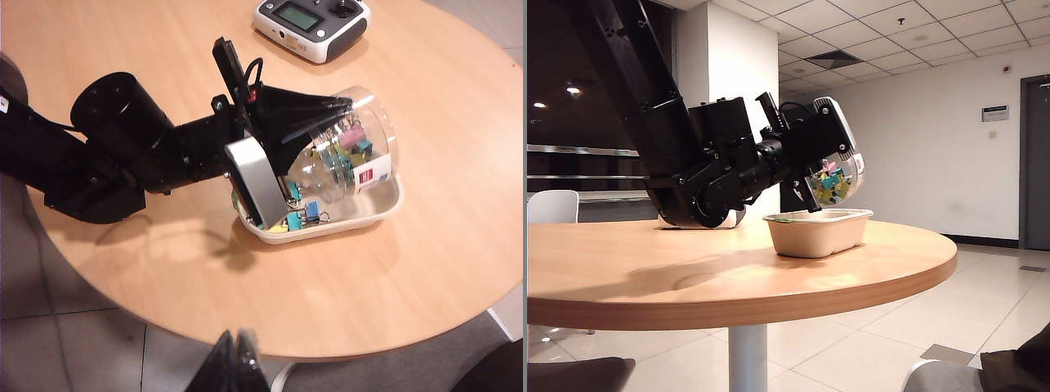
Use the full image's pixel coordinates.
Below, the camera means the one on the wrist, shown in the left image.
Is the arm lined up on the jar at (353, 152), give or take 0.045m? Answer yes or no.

no

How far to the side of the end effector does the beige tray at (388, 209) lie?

14.1cm to the right

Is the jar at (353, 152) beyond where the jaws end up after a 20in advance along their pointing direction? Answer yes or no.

no

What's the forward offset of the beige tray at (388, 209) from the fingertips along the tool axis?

29.0cm

